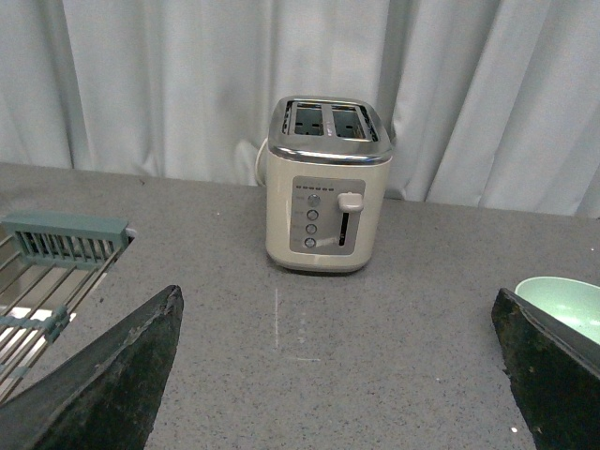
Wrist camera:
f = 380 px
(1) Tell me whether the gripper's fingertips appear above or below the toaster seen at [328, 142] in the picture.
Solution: below
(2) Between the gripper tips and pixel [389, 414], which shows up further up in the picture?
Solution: the gripper tips
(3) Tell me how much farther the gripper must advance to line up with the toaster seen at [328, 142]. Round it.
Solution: 14in
